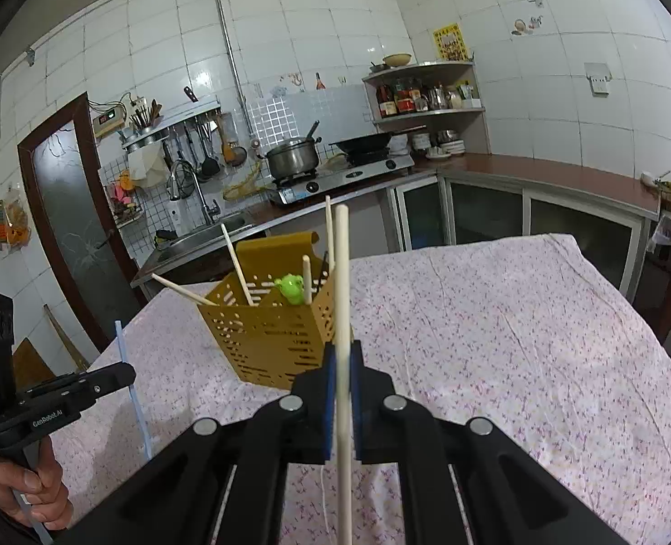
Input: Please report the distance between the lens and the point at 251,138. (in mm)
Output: 1391
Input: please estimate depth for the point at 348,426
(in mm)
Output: 102
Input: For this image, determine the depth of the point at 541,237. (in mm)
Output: 466
